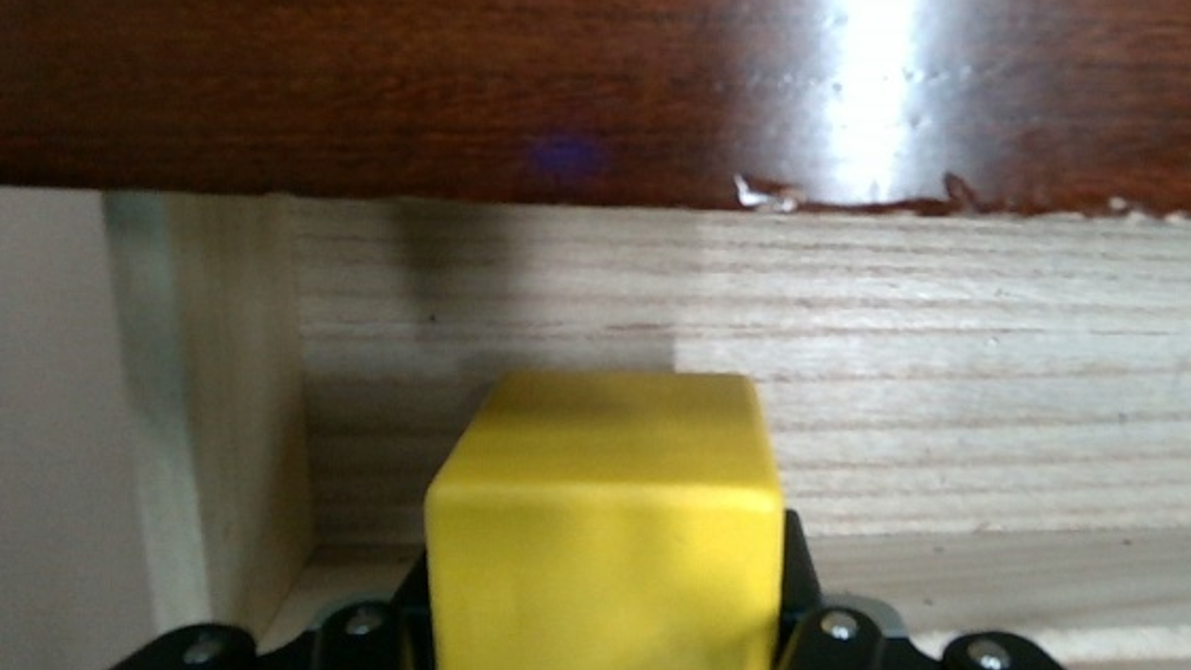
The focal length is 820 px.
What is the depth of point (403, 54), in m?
0.096
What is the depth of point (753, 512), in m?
0.114
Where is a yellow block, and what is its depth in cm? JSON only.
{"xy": [605, 505], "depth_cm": 11.3}
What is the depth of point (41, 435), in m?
0.189
